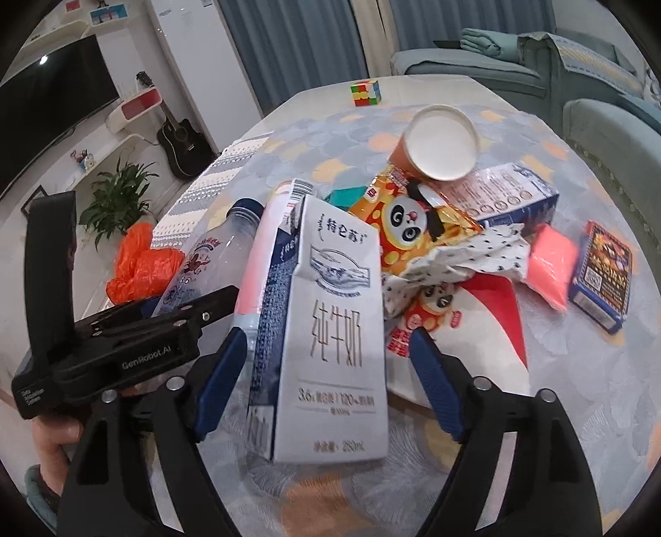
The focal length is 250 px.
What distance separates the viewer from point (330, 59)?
1498 mm

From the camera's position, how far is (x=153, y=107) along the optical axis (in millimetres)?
1128

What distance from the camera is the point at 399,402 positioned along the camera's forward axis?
4.80 inches

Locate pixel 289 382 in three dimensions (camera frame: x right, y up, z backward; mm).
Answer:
(-15, -42, -86)

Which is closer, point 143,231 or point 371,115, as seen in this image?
point 143,231

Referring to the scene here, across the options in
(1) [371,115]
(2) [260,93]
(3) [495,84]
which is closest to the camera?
(1) [371,115]

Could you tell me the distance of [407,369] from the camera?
0.366 feet

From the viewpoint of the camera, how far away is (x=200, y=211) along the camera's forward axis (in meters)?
0.339

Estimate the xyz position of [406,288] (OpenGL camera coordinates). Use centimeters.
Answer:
(3.7, -1.0, -12.1)

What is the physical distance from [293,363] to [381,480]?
8.3cm

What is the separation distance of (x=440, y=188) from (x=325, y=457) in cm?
17.8

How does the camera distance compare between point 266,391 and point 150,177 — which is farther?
point 150,177

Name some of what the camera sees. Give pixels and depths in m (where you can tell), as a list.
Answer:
- white-and-blue milk carton (331, 331): 0.106 m
- bench (578, 413)

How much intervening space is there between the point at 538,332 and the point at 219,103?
2.086 meters

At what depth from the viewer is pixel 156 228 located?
368mm

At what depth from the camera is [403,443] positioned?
0.106m

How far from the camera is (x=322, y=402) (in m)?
0.087

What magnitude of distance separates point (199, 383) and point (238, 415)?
9.1 cm
